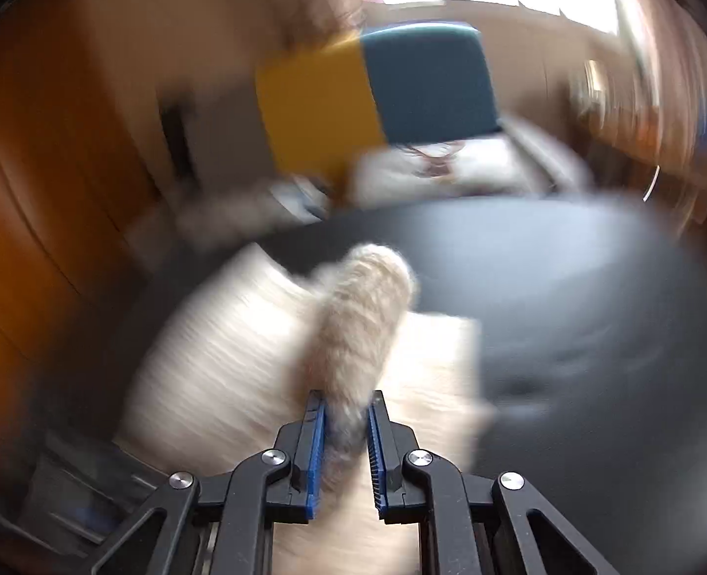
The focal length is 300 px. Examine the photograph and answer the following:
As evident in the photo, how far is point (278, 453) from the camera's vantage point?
7.7 centimetres

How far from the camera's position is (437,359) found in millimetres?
200

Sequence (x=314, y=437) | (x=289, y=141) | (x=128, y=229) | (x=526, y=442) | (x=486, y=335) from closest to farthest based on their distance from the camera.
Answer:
1. (x=314, y=437)
2. (x=526, y=442)
3. (x=486, y=335)
4. (x=289, y=141)
5. (x=128, y=229)

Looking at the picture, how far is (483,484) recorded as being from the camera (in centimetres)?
6.7

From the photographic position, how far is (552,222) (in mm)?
206

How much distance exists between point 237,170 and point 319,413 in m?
1.170

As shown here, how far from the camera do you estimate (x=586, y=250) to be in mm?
172

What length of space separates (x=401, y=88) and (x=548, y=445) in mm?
963

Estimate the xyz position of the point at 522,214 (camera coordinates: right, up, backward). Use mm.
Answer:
(148, 67, -232)

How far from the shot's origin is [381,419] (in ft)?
0.330

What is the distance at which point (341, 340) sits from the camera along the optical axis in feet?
0.421

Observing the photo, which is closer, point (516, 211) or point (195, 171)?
point (516, 211)

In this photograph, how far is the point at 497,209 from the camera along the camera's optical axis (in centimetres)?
25.5

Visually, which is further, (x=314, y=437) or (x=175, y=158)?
(x=175, y=158)

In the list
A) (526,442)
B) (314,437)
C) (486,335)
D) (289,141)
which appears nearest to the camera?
(314,437)

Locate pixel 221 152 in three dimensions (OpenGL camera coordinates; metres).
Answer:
(-0.506, 0.544, -1.032)

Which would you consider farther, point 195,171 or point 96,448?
point 195,171

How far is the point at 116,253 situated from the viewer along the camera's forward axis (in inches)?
46.18

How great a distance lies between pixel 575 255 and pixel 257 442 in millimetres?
259

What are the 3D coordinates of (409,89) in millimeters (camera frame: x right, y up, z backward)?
(176, 611, -782)

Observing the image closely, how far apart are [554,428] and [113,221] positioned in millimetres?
1768

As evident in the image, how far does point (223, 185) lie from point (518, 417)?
125.7 cm

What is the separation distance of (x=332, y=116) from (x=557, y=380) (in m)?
0.979
